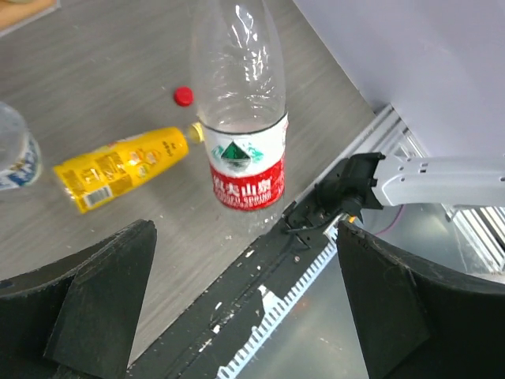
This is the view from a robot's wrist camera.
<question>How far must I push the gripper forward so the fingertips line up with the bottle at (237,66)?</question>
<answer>I'd say 0.095m.</answer>
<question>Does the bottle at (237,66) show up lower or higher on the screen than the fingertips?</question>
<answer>In the photo, the bottle at (237,66) appears higher than the fingertips.</answer>
